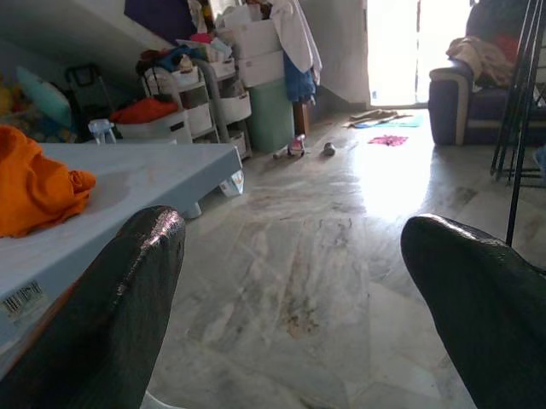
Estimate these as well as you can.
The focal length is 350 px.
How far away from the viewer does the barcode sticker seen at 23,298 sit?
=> 339 mm.
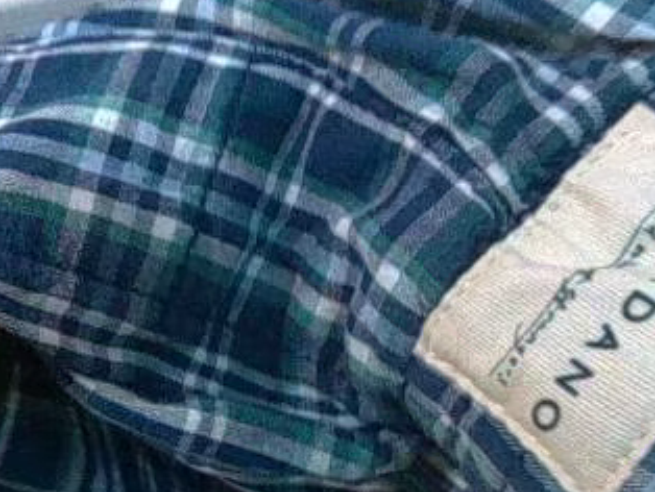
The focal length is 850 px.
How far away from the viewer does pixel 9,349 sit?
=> 86 mm.
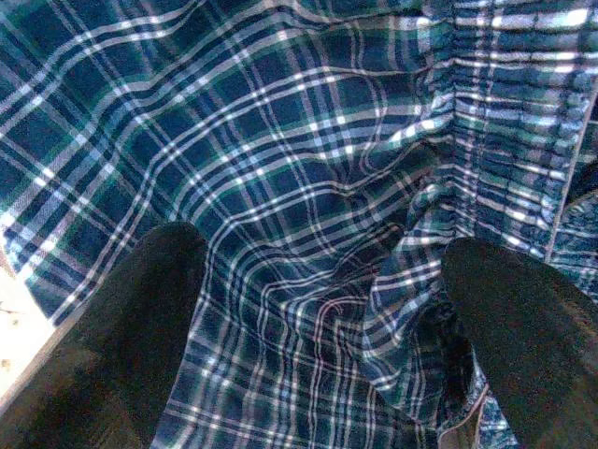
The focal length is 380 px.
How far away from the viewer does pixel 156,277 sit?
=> 73 mm.
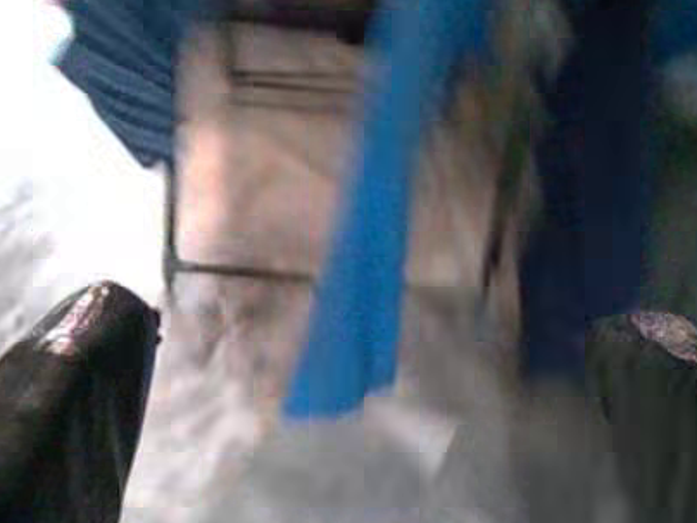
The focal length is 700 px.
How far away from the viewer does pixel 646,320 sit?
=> 95 mm.
